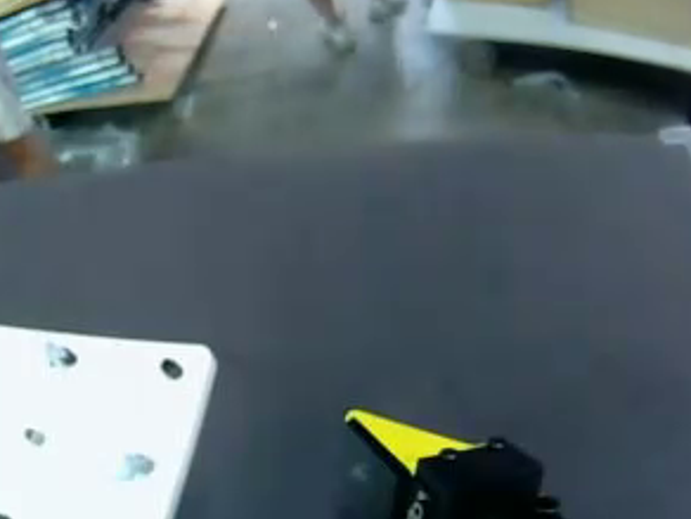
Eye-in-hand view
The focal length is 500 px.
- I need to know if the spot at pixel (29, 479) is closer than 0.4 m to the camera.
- yes
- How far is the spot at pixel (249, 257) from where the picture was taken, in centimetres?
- about 33.9 cm
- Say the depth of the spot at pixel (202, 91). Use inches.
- about 73.0 in
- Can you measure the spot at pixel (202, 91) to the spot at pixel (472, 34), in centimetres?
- about 106.4 cm
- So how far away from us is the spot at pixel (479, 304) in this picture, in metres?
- about 0.295 m
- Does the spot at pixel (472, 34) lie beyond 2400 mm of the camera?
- no
